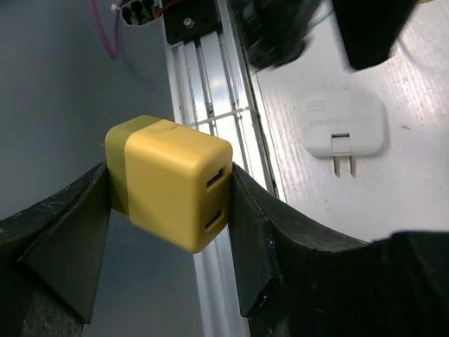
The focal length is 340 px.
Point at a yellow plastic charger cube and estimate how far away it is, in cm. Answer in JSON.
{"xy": [183, 181], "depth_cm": 11.1}
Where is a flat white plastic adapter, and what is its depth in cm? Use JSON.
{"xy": [343, 123], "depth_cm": 29.0}
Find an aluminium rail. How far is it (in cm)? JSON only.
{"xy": [222, 108], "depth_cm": 36.8}
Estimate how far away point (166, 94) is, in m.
0.410
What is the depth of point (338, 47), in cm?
32.4
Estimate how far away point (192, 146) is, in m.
0.117
